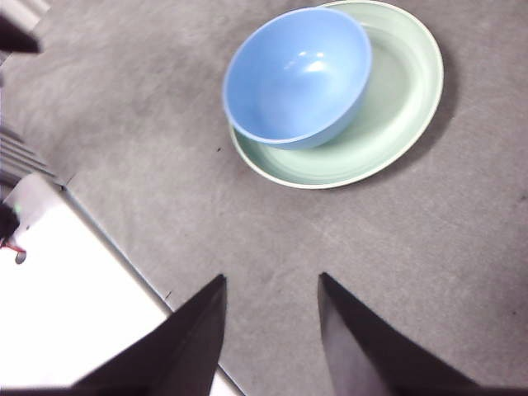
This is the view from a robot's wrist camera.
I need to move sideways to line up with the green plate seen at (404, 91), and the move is 12.2 cm right.
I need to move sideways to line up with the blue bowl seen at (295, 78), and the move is 2.5 cm right.
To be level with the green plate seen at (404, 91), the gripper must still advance 24.8 cm.
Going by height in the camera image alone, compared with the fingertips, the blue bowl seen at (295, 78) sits higher.
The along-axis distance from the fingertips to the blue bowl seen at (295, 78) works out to 29.1 cm.
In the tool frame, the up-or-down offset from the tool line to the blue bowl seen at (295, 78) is 4.7 cm up.
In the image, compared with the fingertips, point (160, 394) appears lower.
